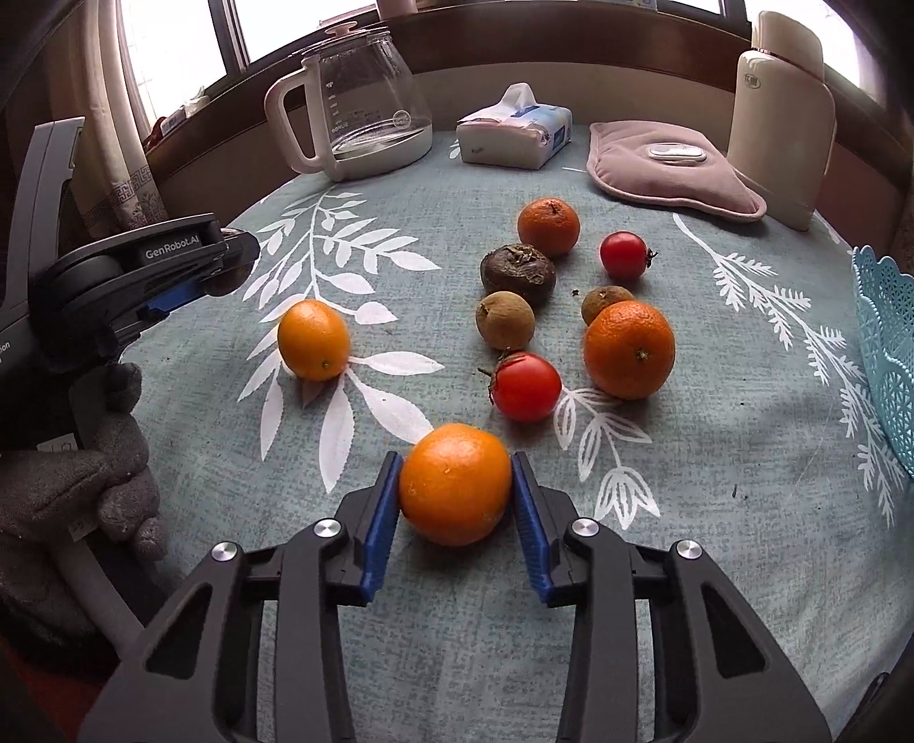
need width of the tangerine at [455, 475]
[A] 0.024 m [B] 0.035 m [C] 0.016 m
B
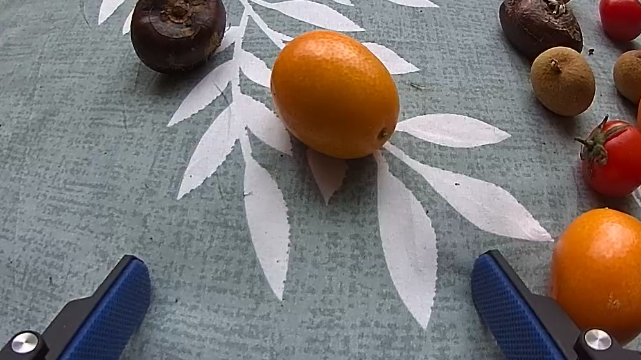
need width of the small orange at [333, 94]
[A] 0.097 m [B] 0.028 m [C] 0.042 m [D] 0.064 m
C
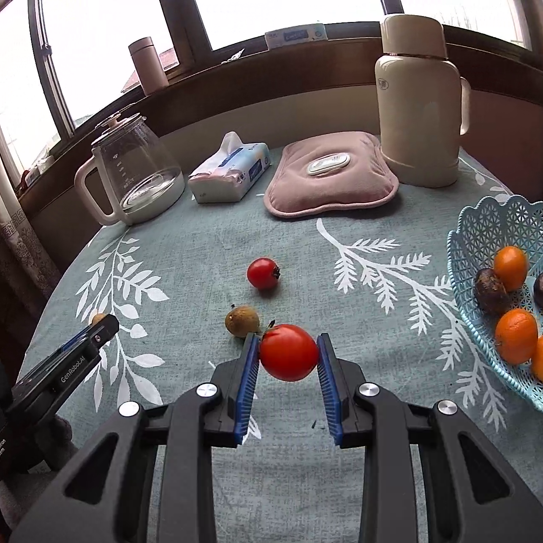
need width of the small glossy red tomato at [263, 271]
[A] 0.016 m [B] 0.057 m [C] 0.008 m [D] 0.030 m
D
